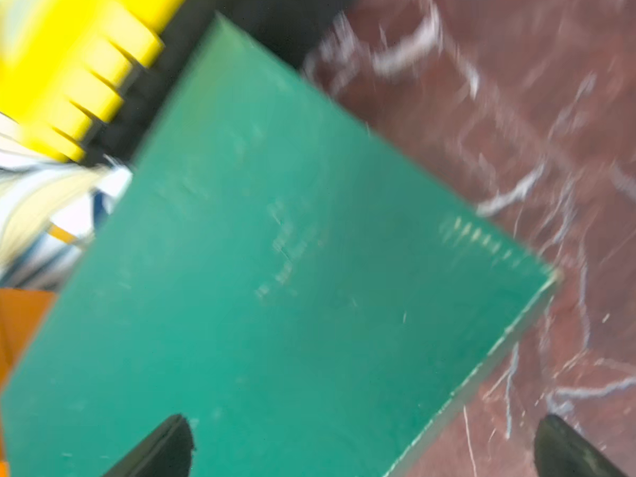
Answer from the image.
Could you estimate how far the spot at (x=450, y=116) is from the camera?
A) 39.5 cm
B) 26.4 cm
B) 26.4 cm
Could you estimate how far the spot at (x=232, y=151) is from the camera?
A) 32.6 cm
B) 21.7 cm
B) 21.7 cm
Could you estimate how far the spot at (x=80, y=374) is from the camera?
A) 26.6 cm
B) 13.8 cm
A) 26.6 cm
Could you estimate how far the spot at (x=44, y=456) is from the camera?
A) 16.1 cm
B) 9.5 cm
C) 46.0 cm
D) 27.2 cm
D) 27.2 cm
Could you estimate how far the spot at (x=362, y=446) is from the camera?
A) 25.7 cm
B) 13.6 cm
B) 13.6 cm
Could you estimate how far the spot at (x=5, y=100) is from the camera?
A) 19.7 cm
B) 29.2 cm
B) 29.2 cm
